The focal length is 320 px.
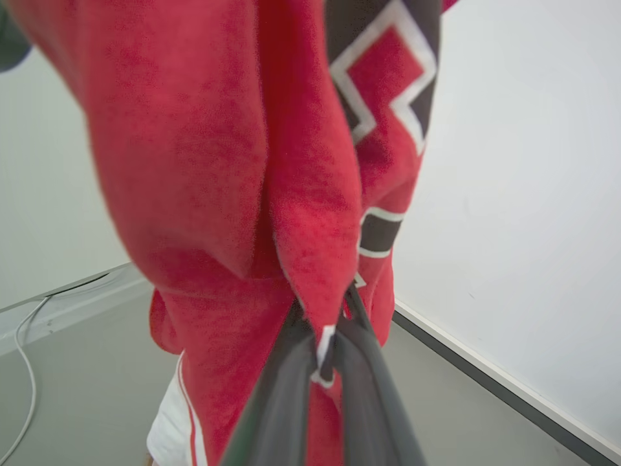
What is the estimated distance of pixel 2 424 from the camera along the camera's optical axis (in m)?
0.390

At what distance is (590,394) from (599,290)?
210 mm

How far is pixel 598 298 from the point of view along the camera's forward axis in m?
0.461

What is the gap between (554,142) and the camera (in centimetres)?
46.4

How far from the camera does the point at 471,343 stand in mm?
687

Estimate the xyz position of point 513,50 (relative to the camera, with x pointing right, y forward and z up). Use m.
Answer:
(0.315, 0.478, 0.285)

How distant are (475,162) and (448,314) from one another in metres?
0.357

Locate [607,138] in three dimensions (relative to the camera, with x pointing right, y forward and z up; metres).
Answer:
(0.415, 0.409, 0.135)

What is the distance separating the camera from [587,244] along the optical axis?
1.502ft

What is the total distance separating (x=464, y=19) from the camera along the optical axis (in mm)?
527

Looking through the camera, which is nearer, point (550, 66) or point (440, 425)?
point (550, 66)

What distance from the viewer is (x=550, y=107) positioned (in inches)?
17.98

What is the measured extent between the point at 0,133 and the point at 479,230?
0.803 metres

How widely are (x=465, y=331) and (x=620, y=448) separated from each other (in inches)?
13.23

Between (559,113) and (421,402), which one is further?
(421,402)

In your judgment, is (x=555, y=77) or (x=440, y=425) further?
(x=440, y=425)

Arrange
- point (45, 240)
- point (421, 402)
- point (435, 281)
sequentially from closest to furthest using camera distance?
point (45, 240) < point (421, 402) < point (435, 281)

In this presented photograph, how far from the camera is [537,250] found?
0.522m

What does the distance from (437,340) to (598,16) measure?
2.223 feet

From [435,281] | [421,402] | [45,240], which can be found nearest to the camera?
[45,240]

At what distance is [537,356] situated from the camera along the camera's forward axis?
0.565 meters

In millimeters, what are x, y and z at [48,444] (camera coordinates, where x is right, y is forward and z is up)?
(-333, 377, -267)

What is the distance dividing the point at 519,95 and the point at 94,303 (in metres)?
0.823
